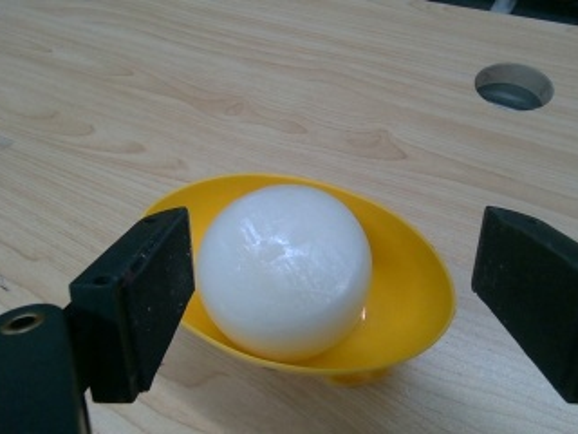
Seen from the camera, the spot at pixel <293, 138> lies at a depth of 260 mm.
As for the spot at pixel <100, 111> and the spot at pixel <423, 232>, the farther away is the spot at pixel <100, 111>.
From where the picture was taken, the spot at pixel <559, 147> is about 231 mm away.
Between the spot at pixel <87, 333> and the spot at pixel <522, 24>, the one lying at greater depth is the spot at pixel <522, 24>.
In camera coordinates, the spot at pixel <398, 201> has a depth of 223 mm.
